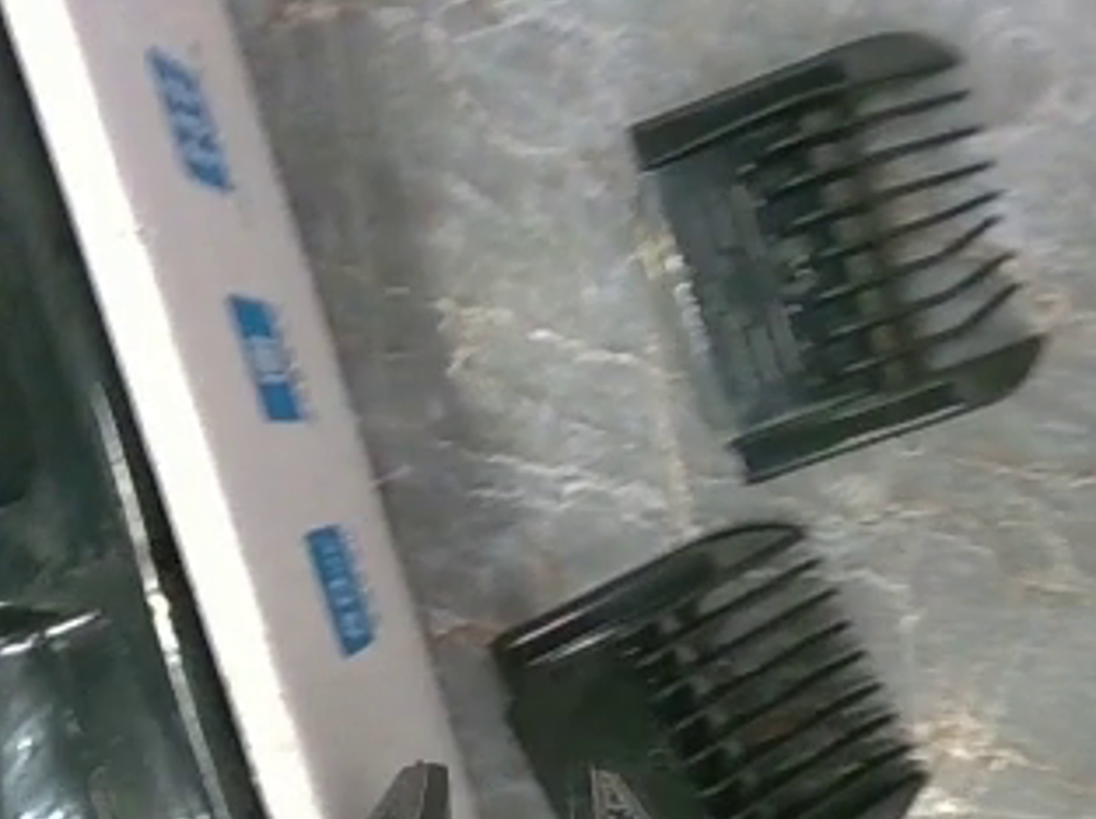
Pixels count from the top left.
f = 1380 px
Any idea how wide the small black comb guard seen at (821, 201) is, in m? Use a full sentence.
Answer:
In reality, the small black comb guard seen at (821, 201) is 0.043 m wide.
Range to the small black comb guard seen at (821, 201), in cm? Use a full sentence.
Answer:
Seen from the camera, the small black comb guard seen at (821, 201) lies at a depth of 17.3 cm.
